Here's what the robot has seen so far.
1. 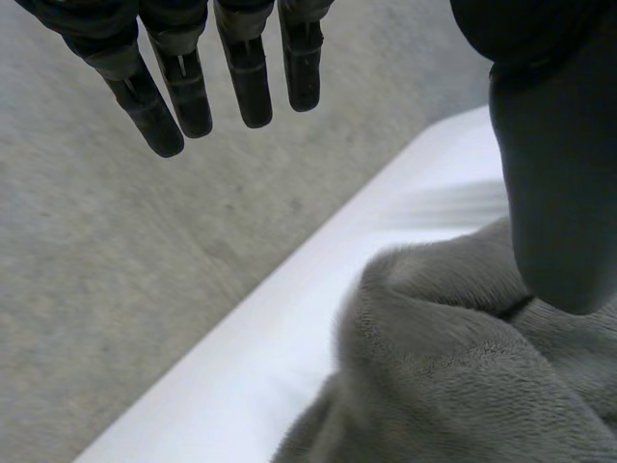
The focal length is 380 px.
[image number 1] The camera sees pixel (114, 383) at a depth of 606 mm.
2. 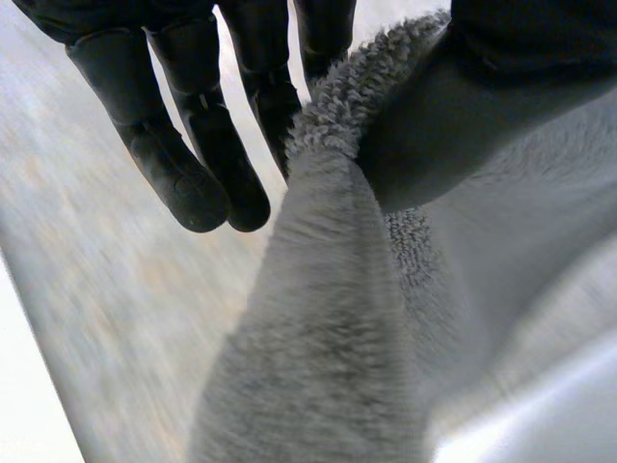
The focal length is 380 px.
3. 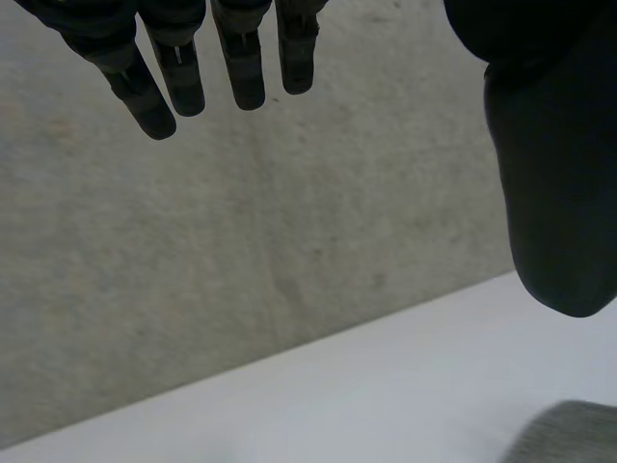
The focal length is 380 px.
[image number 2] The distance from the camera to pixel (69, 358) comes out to 518 mm.
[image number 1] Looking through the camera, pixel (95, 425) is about 593 mm away.
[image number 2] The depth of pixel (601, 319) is 602 mm.
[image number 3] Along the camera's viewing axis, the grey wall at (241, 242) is 621 mm out.
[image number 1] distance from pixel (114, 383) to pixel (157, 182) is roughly 336 mm
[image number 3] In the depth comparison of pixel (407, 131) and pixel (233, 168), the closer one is pixel (233, 168).
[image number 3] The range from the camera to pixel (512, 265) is 857 mm.
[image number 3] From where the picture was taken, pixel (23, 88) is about 506 mm away.
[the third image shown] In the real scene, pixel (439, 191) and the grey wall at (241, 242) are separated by 423 mm, point to point.
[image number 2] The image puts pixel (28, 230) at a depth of 539 mm.
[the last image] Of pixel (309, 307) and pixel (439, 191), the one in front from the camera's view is pixel (309, 307).
